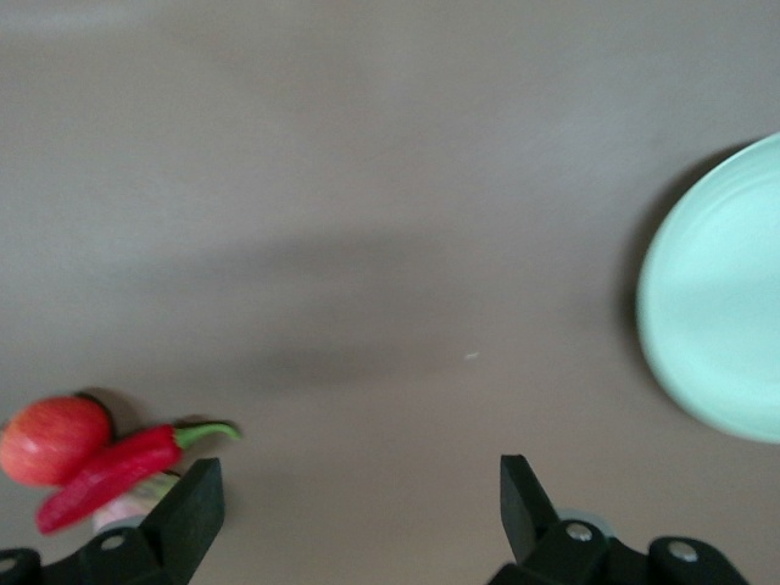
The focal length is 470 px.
From the hand's current position, the apple is to the left.
Measured left/right from the fingertips, the chili sits 19 cm to the left.
To grasp the plate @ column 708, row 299, the jaws have to slide right.
The z-distance from the camera to the chili is 39 cm.
